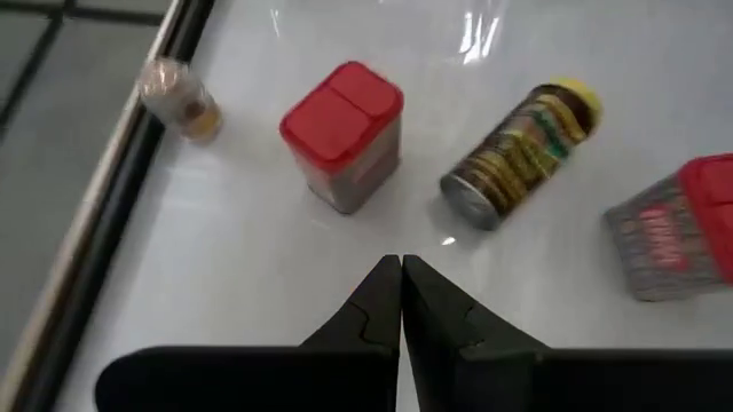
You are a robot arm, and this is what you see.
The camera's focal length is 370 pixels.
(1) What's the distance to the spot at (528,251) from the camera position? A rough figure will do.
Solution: 26 cm
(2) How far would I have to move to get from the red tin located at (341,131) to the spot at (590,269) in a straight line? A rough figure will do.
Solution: 19 cm
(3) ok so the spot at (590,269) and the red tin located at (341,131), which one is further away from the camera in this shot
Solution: the spot at (590,269)
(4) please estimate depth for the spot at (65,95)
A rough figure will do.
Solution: 142 cm
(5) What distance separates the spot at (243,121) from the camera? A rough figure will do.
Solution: 30 cm
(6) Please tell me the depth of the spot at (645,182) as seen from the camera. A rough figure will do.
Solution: 26 cm
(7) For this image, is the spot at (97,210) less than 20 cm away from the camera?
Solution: nope
